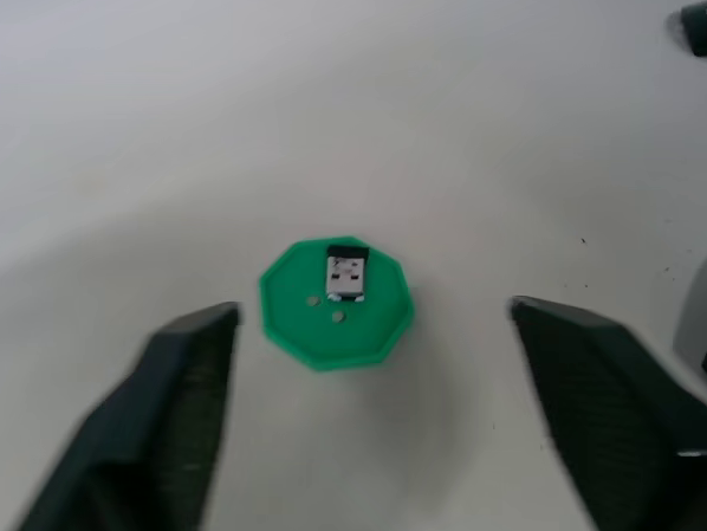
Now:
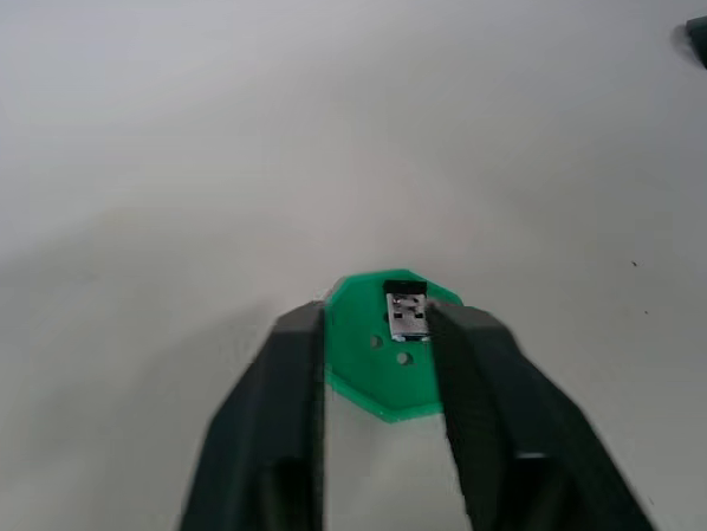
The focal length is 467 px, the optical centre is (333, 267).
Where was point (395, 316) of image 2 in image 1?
[333, 277]
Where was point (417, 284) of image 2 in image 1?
[360, 249]
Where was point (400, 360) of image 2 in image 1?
[335, 318]
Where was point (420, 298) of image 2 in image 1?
[359, 262]
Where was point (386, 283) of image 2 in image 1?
[330, 247]
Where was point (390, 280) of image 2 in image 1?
[334, 245]
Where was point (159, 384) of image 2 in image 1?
[112, 330]
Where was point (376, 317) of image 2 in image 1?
[317, 278]
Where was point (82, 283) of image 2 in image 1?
[57, 241]
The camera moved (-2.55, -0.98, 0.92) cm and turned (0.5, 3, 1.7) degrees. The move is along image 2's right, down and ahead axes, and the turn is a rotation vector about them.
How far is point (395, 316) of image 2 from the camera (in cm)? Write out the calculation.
Match in image 1: (333, 277)
Lens distortion: small
With the camera's turn undone = (333, 277) rotated by (-0.5, -3, -1.7) degrees = (309, 281)
Parallax in x = 309 - 395 = -86 px
Pixels from centre = 309 - 333 = -24 px
Depth = (focal length · move right - pixels from centre · move ahead) / parallax = (467 · (-2.55) - (-24) · 0.92) / (-86) = (-1190.85 - (-22.08)) / (-86) = -1168.77 / (-86) = 13.6 cm
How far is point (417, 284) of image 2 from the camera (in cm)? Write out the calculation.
Match in image 1: (360, 249)
Lens distortion: small
With the camera's turn undone = (360, 249) rotated by (-0.5, -3, -1.7) degrees = (335, 253)
Parallax in x = 335 - 417 = -82 px
Pixels from centre = 335 - 333 = 2 px
Depth = (focal length · move right - pixels from centre · move ahead) / parallax = (467 · (-2.55) - 2 · 0.92) / (-82) = (-1190.85 - 1.84) / (-82) = -1192.69 / (-82) = 14.5 cm
